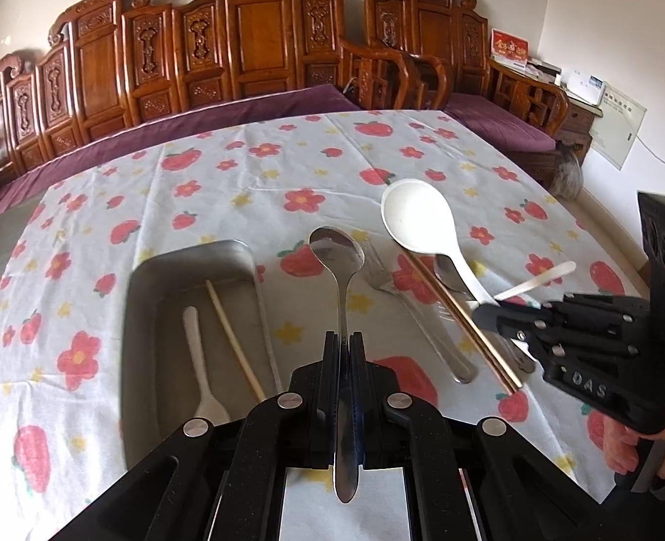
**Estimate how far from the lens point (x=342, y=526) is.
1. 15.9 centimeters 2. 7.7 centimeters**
1

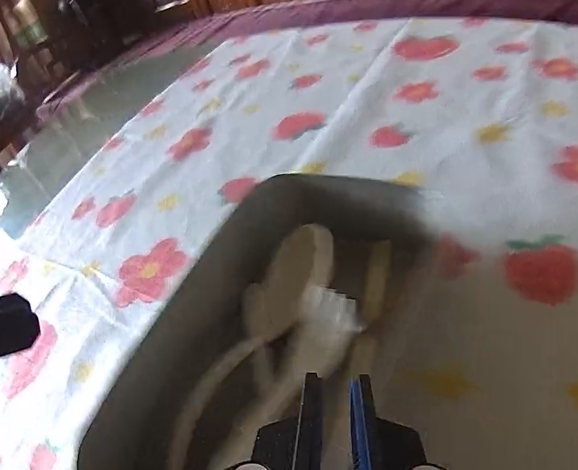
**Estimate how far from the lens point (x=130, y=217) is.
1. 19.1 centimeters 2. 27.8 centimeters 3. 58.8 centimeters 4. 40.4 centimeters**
4

